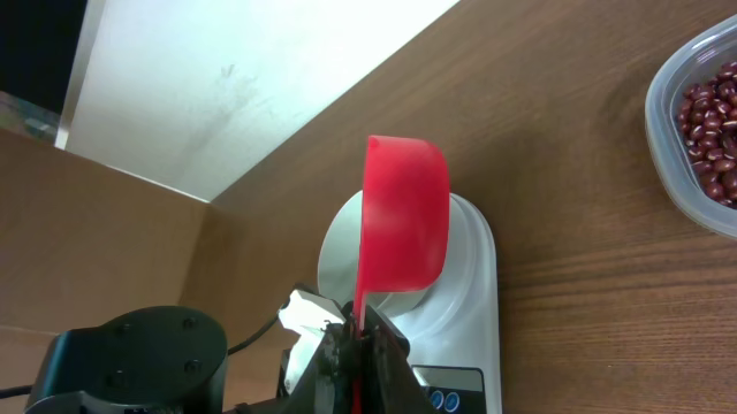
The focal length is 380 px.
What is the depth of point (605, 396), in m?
0.22
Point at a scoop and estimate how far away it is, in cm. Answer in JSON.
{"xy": [405, 217], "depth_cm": 10.5}
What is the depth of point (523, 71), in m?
0.37
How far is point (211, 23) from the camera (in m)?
0.58
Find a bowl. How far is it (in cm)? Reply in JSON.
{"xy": [694, 62], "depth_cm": 19.1}
